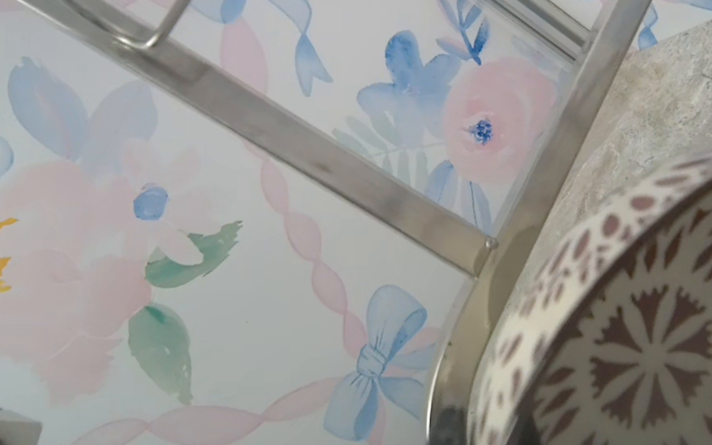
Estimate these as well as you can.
- camera depth of point (56, 337): 55.7 centimetres
- point (611, 224) vs point (246, 180) farther: point (246, 180)
- camera range to point (136, 444): 57.0 centimetres
- point (266, 66) observed depth: 56.3 centimetres
- point (70, 292) z-depth: 55.6 centimetres
